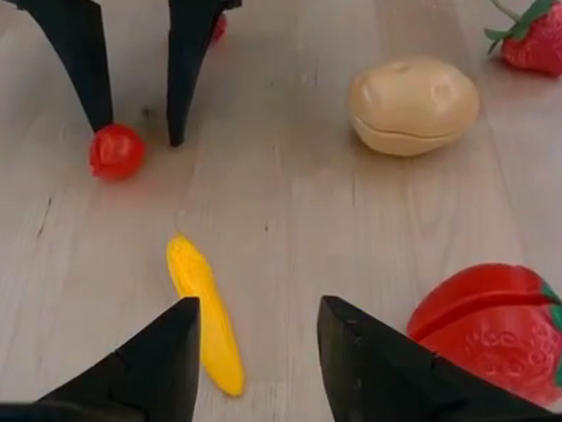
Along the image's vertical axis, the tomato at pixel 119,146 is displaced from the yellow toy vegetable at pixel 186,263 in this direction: up.
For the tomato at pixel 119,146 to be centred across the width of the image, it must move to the right.
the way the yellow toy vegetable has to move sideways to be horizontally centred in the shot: right.
